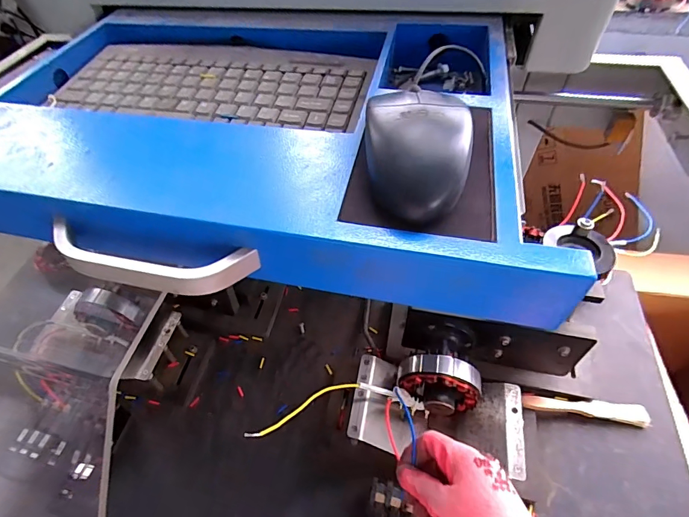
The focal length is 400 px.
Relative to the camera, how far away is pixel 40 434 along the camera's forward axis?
44.5 centimetres

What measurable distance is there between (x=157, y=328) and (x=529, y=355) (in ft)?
1.524

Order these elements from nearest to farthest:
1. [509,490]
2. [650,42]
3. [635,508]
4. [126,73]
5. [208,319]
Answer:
[509,490], [126,73], [635,508], [208,319], [650,42]

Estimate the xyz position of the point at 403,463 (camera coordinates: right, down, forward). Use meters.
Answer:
(0.052, 0.189, 0.374)

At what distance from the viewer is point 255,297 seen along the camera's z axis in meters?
0.597

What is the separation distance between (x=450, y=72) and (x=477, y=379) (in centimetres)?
31.8

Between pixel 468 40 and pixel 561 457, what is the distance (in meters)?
0.459

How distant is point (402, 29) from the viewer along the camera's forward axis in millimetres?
383

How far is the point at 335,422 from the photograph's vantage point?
49.7 centimetres

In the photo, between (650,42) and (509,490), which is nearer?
(509,490)

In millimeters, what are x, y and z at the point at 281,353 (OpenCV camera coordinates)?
(-92, 135, 560)

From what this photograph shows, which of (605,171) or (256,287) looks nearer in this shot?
(256,287)

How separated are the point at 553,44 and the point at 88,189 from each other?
16.54 inches

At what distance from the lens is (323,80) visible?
1.154 ft

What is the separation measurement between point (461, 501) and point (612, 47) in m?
1.086

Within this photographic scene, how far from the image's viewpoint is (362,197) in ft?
0.751

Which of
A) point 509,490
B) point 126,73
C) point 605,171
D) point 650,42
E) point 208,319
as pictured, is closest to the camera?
point 509,490

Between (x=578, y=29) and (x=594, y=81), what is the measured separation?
9.4 centimetres

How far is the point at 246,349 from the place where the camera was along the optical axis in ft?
1.838

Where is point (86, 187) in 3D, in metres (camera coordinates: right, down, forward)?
(-0.164, -0.045, 0.238)

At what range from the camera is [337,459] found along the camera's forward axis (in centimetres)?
47.3

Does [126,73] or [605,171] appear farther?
[605,171]

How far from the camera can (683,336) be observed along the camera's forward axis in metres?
1.014
